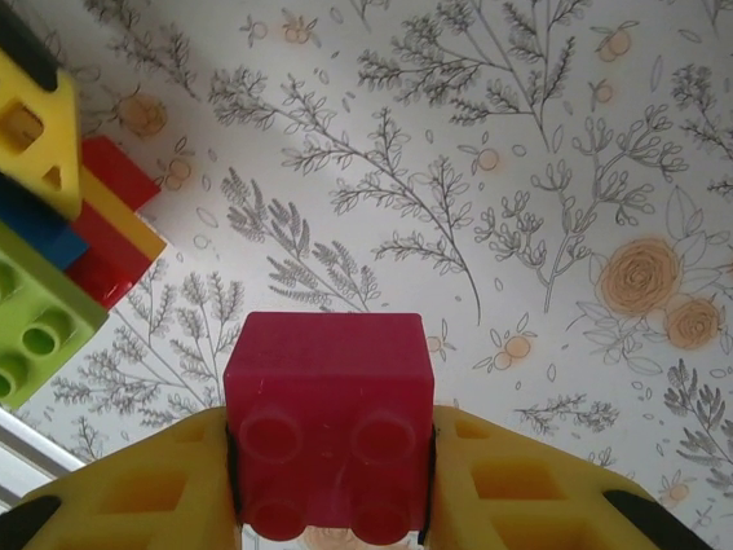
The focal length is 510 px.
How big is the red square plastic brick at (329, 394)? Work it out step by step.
Real size ≈ 3.5 cm
Endpoints: (328, 526), (330, 313)
Size in the image = √((330 − 328)² + (526 − 313)²) = 213 px
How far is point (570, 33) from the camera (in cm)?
20.3
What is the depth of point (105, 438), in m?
0.247
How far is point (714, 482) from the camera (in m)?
0.277
